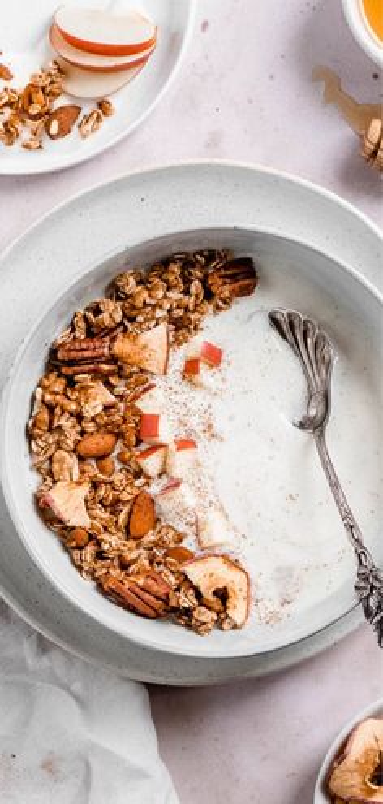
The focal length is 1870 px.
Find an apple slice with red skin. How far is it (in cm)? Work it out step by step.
Position in the image: (94, 57)
Opposite edges: (51, 44), (143, 64)
Apparent size = √((143 − 51)² + (64 − 44)²) = 94 px
Actual size ≈ 4.8 cm
Distance = focal length × actual size / apparent size = 1870 × 4.8 / 94 = 95.5 cm
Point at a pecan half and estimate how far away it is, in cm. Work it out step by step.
Position in the image: (133, 596)
Opposite edges: (99, 580), (163, 613)
Apparent size = √((163 − 99)² + (613 − 580)²) = 72 px
Actual size ≈ 3.5 cm
Distance = focal length × actual size / apparent size = 1870 × 3.5 / 72 = 90.9 cm
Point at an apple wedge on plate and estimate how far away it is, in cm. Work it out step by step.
Position in the image: (101, 49)
Opposite edges: (55, 52), (154, 43)
Apparent size = √((154 − 55)² + (52 − 43)²) = 99 px
Actual size ≈ 5.0 cm
Distance = focal length × actual size / apparent size = 1870 × 5.0 / 99 = 94.4 cm
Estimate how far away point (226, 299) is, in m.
0.934
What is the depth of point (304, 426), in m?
0.935
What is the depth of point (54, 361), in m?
0.920
